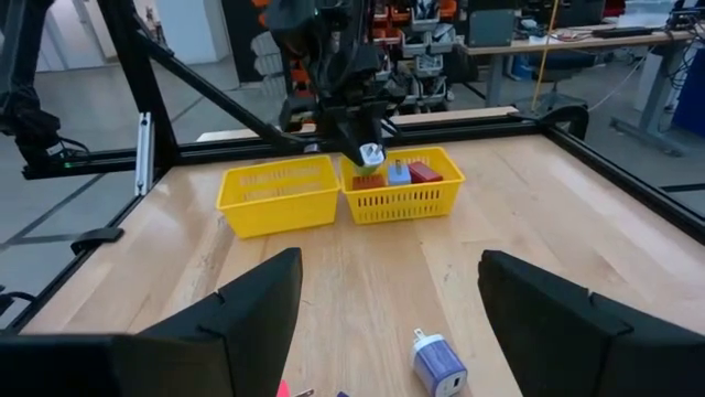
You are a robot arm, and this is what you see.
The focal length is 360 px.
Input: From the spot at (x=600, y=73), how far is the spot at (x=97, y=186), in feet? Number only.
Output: 15.0
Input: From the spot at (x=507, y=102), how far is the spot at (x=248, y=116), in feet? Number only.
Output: 9.5
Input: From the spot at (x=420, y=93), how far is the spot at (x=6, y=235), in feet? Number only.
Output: 8.3
